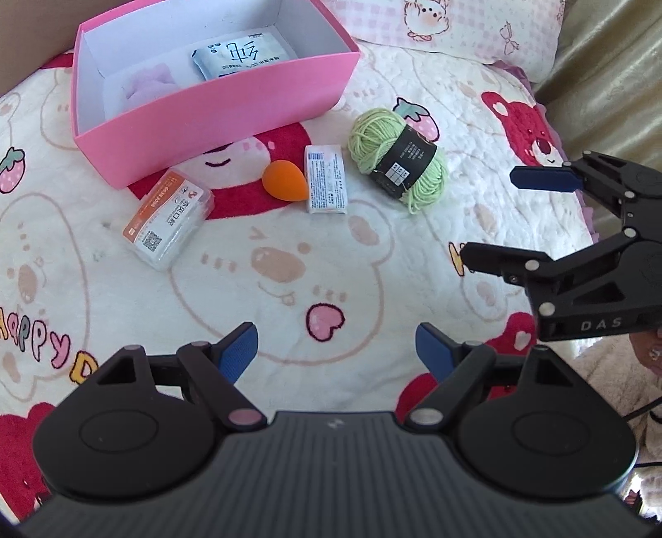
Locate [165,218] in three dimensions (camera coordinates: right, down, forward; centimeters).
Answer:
(-15.4, -3.4, 25.1)

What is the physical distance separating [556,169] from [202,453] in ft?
0.791

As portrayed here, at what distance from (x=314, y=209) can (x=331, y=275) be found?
69 millimetres

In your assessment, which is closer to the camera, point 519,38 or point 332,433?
point 332,433

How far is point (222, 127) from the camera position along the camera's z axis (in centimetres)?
28.3

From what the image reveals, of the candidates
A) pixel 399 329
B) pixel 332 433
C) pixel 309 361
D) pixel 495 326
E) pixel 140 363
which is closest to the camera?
pixel 332 433

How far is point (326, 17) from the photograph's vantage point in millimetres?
279

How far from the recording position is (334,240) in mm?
320

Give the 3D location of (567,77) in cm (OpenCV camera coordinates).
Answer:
(70.4, -53.5, 60.7)

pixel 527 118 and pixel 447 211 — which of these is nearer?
pixel 447 211

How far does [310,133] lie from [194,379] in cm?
33.4

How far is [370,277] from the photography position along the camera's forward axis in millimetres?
319

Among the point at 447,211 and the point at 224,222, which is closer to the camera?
the point at 224,222

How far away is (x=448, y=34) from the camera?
1.412 ft

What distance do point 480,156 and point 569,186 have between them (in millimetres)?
268

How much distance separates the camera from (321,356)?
11.02 inches

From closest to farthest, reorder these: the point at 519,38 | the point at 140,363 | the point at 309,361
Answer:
the point at 140,363
the point at 309,361
the point at 519,38

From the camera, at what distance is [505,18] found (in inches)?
16.31

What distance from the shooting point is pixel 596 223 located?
1.989 ft

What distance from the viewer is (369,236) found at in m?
0.332

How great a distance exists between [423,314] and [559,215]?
0.348 m

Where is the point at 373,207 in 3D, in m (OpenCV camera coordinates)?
(0.045, -0.054, 0.343)

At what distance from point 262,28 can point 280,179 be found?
285 mm
